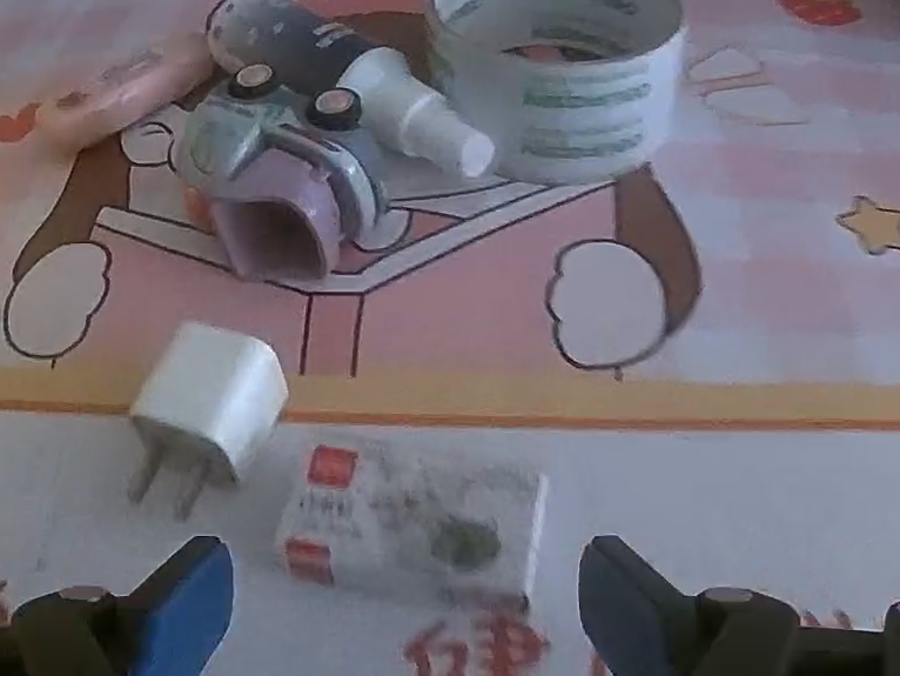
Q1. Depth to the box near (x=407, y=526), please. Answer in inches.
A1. about 7.2 inches

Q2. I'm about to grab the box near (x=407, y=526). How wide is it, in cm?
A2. about 3.3 centimeters

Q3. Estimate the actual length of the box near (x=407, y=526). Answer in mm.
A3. about 54 millimeters

